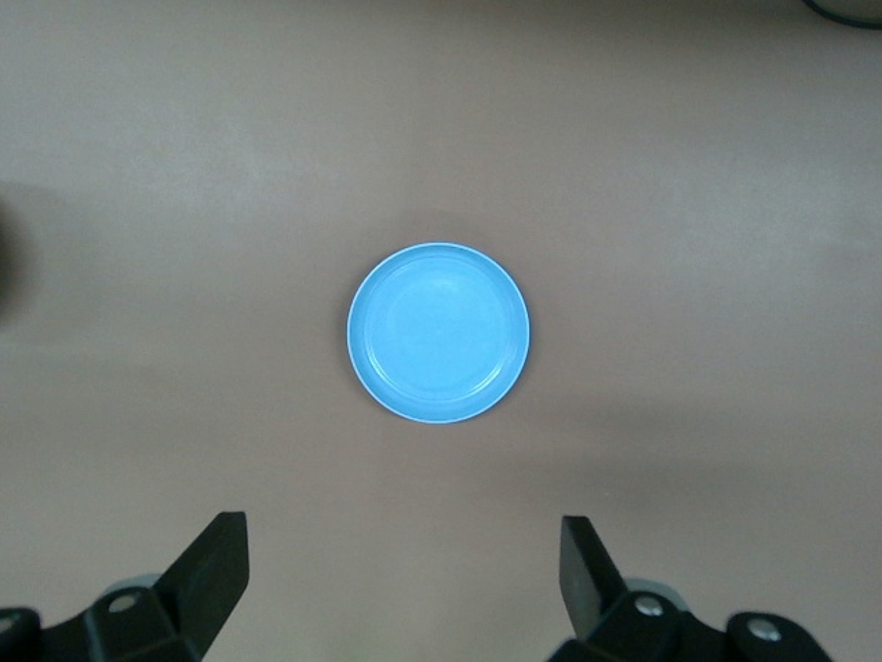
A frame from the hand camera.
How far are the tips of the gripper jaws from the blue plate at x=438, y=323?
440 mm from the fingertips.

